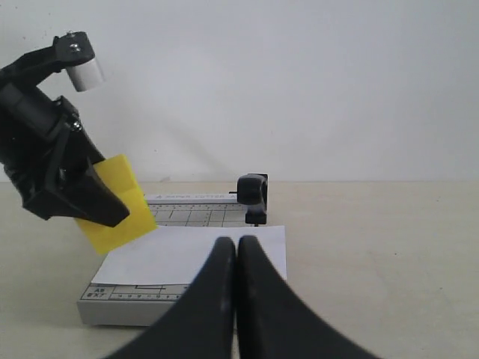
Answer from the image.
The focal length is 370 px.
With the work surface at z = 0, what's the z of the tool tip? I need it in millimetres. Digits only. 229
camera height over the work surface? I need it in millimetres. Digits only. 305
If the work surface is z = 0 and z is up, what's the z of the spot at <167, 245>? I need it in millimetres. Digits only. 39
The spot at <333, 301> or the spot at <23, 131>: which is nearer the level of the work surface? spot at <333, 301>
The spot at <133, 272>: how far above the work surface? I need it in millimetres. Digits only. 38
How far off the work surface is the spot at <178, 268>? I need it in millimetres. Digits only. 37
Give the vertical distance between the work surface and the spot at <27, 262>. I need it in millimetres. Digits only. 0
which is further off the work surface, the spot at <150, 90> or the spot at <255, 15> spot at <255, 15>
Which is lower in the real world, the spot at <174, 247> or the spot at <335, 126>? spot at <174, 247>
